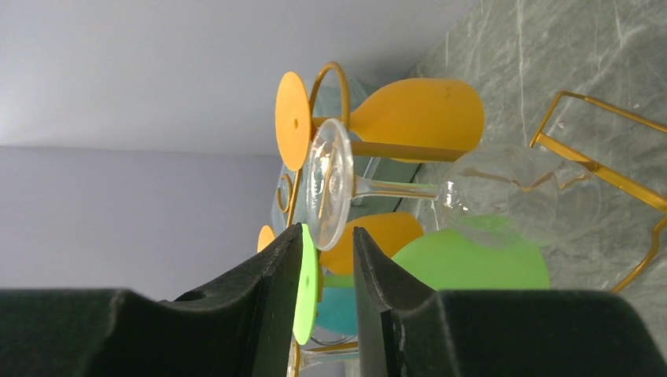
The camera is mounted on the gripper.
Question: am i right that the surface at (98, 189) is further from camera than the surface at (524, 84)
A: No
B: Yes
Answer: B

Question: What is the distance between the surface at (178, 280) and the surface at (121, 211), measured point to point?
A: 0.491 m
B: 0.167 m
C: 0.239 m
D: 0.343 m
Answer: C

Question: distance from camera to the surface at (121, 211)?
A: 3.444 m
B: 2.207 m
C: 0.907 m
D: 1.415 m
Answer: C

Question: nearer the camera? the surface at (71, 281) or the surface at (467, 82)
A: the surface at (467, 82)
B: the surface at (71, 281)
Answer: A

